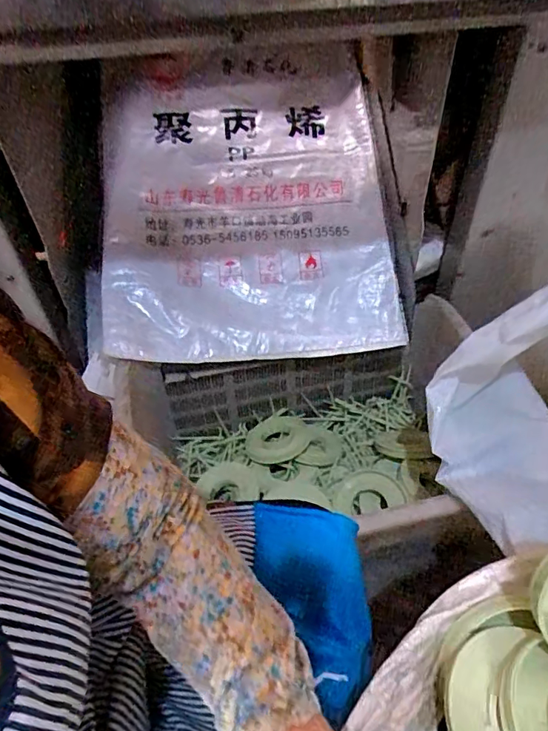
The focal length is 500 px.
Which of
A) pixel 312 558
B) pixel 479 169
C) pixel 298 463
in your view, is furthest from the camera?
pixel 298 463

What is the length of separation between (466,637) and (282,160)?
0.868m

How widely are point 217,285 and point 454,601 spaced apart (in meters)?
0.696

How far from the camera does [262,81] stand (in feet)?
3.346

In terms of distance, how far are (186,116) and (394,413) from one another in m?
0.763

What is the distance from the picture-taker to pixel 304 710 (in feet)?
1.059

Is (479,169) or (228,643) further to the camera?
(479,169)

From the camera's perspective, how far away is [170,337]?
916 millimetres

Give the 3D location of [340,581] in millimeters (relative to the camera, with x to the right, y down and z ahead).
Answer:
(65, 211, 488)

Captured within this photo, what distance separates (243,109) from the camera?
101.4 cm

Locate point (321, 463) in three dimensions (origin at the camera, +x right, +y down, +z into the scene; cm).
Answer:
(9.4, 19.2, 97.3)

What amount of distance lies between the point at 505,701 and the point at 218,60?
1.094m

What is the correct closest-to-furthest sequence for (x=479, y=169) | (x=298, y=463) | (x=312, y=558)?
(x=312, y=558) < (x=479, y=169) < (x=298, y=463)

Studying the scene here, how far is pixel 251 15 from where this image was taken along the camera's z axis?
1.756 feet

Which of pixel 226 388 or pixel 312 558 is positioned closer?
pixel 312 558

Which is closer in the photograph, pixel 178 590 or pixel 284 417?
pixel 178 590

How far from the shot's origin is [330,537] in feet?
1.627

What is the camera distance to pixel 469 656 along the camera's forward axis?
16.06 inches

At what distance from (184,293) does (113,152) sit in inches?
12.37

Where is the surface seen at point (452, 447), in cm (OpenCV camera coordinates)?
(25.1, 11.6, 69.6)

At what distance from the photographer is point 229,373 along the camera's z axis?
950 mm

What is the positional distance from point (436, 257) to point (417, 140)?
24.2 cm

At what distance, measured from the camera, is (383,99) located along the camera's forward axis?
98.1 cm
